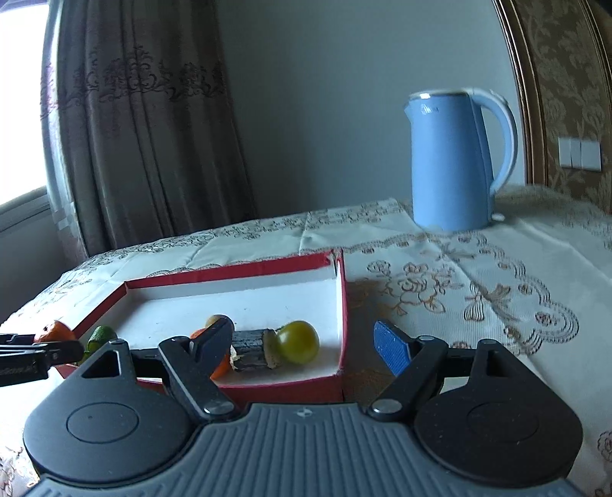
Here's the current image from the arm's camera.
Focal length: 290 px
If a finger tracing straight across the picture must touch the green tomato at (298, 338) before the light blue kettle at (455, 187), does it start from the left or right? left
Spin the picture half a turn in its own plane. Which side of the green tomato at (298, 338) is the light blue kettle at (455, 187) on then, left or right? left
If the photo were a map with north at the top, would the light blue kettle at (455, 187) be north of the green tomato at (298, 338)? yes
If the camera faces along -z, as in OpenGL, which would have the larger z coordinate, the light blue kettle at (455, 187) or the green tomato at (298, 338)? the green tomato
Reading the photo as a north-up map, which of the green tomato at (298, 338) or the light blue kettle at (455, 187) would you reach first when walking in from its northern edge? the light blue kettle
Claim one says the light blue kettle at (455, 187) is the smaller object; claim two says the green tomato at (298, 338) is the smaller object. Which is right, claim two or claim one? claim two
